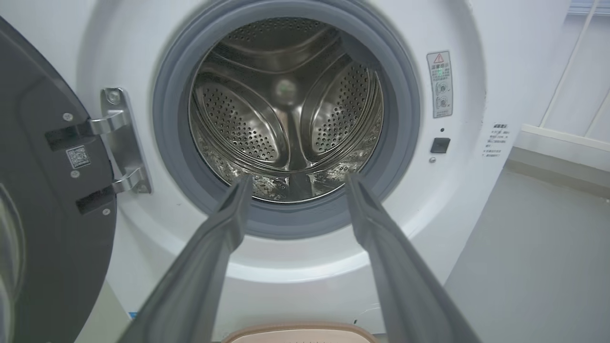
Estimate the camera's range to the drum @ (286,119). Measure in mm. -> 703 millimeters
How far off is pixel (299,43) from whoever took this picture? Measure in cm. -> 59.7 centimeters
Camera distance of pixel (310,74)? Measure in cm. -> 65.2 centimeters
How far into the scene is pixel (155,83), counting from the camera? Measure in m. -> 0.270 meters
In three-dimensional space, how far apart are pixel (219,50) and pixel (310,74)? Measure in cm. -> 24.5 centimeters
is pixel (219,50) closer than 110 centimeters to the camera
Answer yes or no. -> yes
